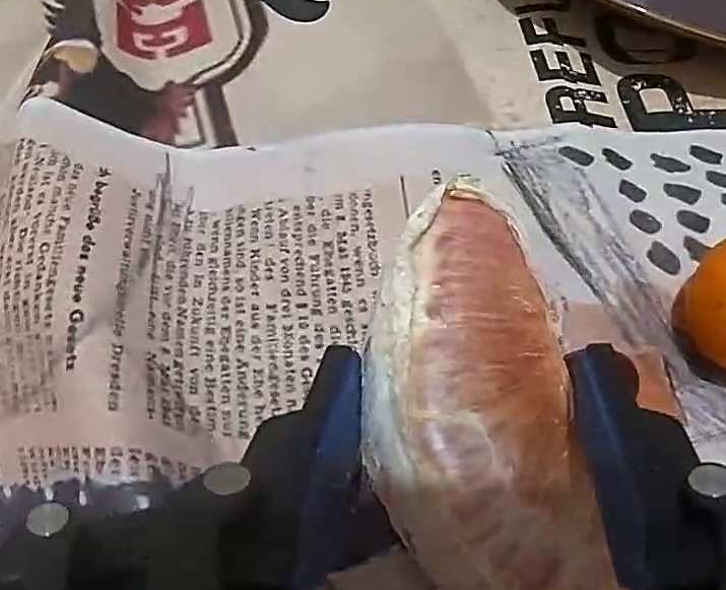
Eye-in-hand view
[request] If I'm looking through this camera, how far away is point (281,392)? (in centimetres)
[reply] 14.7 cm
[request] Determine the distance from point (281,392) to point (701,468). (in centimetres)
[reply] 9.7 cm
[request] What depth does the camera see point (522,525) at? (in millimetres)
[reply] 93 mm
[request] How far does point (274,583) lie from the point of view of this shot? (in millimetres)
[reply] 69 mm
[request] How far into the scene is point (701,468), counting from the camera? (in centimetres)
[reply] 7.4 cm
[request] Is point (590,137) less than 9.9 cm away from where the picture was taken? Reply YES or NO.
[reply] NO
